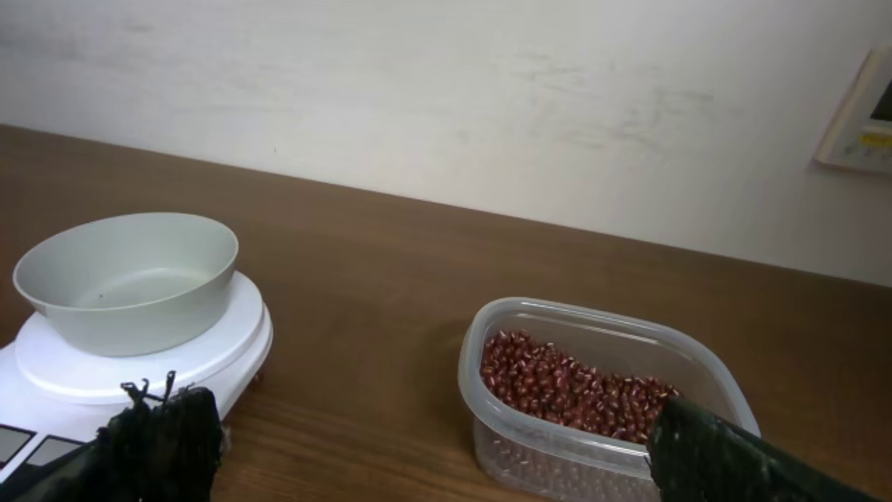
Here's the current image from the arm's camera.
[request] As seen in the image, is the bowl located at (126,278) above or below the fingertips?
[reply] In the image, the bowl located at (126,278) is above the fingertips.
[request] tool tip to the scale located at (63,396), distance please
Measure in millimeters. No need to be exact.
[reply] The fingertips are 267 millimeters from the scale located at (63,396).
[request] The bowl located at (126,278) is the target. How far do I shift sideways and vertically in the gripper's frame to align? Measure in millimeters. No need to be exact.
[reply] To line the gripper up with the bowl located at (126,278) in its own frame, it should move 234 millimeters to the left and 85 millimeters down.
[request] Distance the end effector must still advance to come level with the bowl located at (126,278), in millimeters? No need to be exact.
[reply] Still 218 millimeters.
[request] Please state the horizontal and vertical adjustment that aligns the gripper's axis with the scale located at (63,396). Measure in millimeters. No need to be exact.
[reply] The sideways and vertical offset from the gripper's axis to the scale located at (63,396) is 213 millimeters to the left and 108 millimeters down.
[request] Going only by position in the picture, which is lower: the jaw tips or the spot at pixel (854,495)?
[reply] In the picture, the spot at pixel (854,495) appears lower than the jaw tips.
